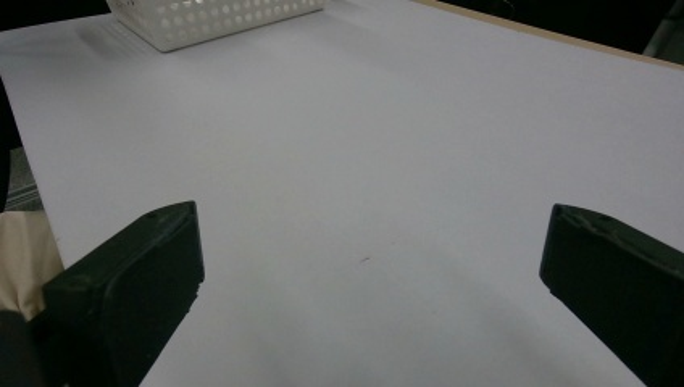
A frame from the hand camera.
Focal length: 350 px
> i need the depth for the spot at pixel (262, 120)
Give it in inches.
I'd estimate 11.2 in.
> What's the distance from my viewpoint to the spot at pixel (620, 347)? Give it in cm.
About 7.0 cm from the camera.
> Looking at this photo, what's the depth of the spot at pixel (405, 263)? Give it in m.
The depth is 0.181 m.
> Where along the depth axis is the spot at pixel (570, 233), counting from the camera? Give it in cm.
Looks like 7.8 cm.
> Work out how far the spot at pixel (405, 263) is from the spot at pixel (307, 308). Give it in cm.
Estimated: 5.5 cm.
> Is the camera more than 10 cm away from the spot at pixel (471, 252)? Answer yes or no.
Yes
